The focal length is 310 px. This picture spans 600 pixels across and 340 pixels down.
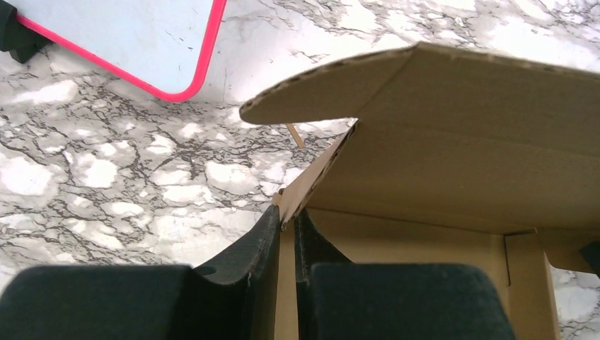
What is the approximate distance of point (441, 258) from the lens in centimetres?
24.3

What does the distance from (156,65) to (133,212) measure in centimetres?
10.0

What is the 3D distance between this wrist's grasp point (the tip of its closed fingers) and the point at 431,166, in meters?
0.068

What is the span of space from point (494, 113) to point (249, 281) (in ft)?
0.255

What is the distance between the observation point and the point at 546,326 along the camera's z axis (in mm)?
210

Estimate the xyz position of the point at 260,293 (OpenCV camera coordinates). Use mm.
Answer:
(-10, 29, 73)

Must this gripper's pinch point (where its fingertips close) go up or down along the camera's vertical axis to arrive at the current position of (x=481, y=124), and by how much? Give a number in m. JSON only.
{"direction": "up", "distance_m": 0.033}

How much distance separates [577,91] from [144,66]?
8.54 inches

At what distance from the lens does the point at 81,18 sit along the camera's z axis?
0.195 metres

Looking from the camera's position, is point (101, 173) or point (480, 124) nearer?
point (480, 124)

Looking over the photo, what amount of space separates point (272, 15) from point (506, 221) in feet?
0.825

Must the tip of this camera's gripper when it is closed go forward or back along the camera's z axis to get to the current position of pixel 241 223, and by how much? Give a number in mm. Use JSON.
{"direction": "forward", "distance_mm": 72}

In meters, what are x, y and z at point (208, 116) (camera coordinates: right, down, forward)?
(-0.074, -0.044, 0.239)

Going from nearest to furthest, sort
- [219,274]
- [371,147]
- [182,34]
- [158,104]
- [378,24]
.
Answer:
[219,274] → [371,147] → [182,34] → [158,104] → [378,24]

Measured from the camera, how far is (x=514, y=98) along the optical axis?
76mm

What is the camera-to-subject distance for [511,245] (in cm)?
24.9

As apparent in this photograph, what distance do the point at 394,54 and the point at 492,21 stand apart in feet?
1.136

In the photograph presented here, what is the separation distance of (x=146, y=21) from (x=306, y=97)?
0.520ft

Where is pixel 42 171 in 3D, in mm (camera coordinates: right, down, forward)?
(-178, -1, 207)

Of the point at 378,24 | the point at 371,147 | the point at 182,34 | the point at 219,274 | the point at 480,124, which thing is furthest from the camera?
the point at 378,24

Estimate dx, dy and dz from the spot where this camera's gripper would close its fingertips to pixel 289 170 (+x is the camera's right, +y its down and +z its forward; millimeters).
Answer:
(-3, -21, 89)

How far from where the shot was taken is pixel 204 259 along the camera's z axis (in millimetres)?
210

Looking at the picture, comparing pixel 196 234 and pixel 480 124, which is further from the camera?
pixel 196 234

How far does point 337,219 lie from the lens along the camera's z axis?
0.233m

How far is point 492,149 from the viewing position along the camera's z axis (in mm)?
107

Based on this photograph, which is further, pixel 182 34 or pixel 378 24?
pixel 378 24

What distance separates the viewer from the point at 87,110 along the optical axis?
0.224 m
